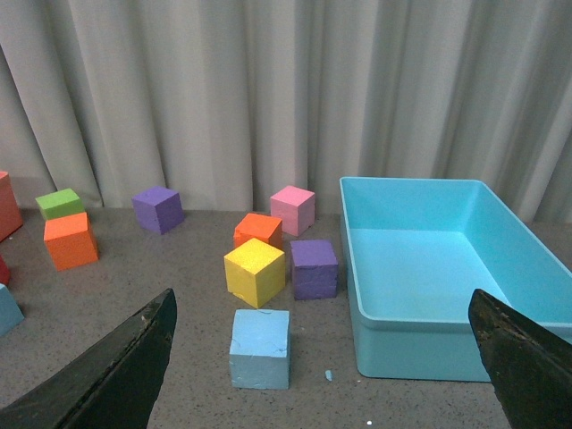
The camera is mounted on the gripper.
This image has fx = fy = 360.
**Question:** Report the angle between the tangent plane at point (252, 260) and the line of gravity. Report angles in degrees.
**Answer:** 88 deg

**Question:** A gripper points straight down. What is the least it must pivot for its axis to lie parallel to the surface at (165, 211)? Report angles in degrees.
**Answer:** 2 deg

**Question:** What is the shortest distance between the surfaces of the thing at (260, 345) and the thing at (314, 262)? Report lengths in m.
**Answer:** 0.077 m

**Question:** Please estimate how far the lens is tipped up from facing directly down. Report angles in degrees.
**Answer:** 60 deg

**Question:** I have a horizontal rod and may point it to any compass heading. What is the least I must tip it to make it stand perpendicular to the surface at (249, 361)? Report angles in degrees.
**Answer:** 1 deg

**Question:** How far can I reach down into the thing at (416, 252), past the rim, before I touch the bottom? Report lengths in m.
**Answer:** 0.098 m

